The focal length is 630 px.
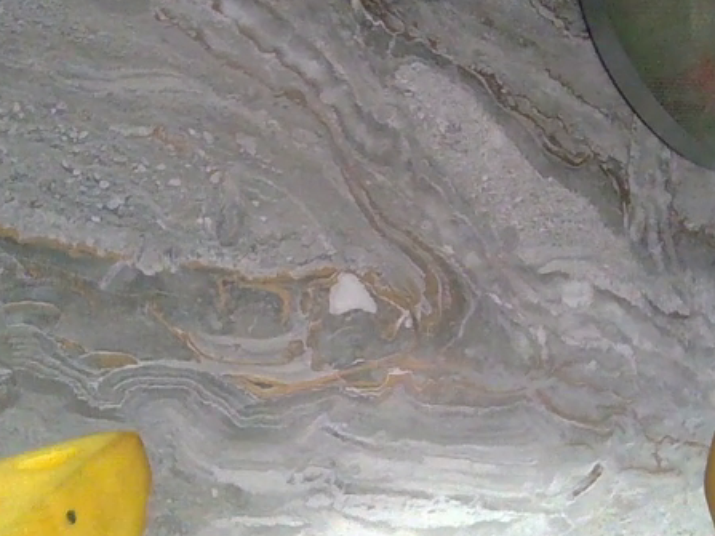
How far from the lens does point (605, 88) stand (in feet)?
1.25

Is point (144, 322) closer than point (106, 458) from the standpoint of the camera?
No

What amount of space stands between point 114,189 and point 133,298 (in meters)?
0.04

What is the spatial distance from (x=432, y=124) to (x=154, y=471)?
196mm

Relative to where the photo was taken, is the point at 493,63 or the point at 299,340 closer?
the point at 299,340

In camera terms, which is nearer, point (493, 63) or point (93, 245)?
point (93, 245)

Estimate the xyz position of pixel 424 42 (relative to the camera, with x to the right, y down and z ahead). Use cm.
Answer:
(3.5, -11.8, 32.0)

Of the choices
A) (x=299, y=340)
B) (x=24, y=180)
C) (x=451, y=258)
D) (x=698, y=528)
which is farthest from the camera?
(x=698, y=528)

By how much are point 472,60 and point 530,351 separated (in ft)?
0.52

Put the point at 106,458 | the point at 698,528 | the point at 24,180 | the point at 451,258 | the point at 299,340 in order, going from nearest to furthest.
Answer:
the point at 106,458
the point at 24,180
the point at 299,340
the point at 451,258
the point at 698,528

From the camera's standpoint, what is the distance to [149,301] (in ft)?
0.75

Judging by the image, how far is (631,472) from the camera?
1.020 feet

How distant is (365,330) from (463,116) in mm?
129

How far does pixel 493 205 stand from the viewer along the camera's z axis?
314 mm

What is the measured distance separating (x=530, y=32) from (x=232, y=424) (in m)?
0.28

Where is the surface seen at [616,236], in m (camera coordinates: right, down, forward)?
(0.150, -0.018, 0.351)

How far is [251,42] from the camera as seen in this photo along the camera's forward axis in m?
0.27

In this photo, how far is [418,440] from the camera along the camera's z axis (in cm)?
26.2

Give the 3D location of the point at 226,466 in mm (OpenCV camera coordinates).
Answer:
(-45, 68, 227)

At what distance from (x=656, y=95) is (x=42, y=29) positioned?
34.3cm

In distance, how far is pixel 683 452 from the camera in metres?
0.33

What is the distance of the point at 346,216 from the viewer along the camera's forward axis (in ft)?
0.90

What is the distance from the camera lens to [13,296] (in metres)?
0.21
